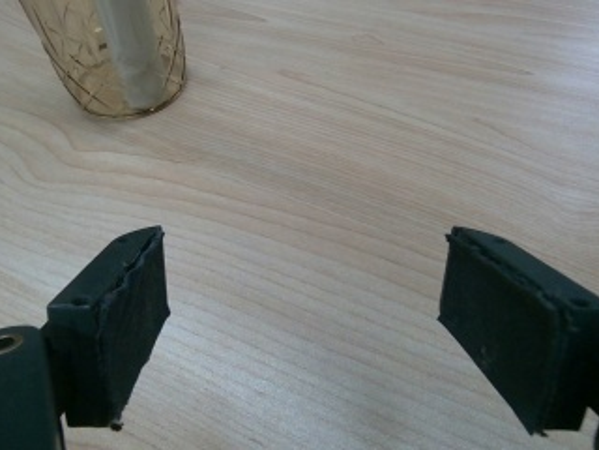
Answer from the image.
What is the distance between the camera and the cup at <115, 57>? about 19.5 cm
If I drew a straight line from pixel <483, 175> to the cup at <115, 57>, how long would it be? about 19.0 cm
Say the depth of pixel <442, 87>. about 24.4 cm
